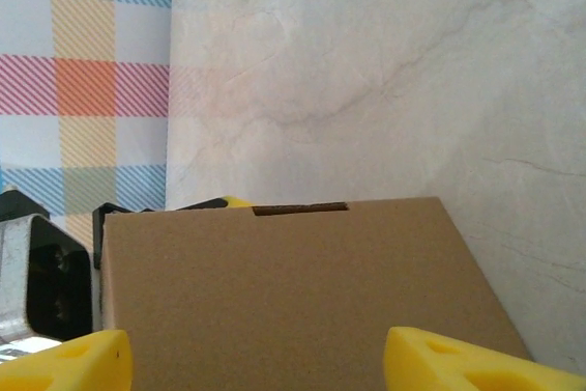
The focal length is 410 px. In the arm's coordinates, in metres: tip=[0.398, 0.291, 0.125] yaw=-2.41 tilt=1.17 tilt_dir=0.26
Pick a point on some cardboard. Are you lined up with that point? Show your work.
Cardboard: pixel (258, 313)
Going straight down, the gripper lands at: (545, 290)
Error right in the image: about -0.026 m
Error up in the image: about -0.001 m
Image right, in the arm's axes = (cos(yaw), sin(yaw)) = (cos(-2.41), sin(-2.41)) = (-0.744, -0.668)
Image up, in the arm's axes = (-sin(yaw), cos(yaw)) = (0.668, -0.744)
Move = error right * image right + error up * image up = -0.026 * (-0.744, -0.668) + (-0.001) * (0.668, -0.744) = (0.019, 0.018) m
New position = tip + move = (0.398, 0.291) + (0.019, 0.018) = (0.417, 0.309) m
Length of the move = sqrt(0.019^2 + 0.018^2) = 0.026 m
Lined up (within 0.02 m)? 0.026 >= 0.02, so no
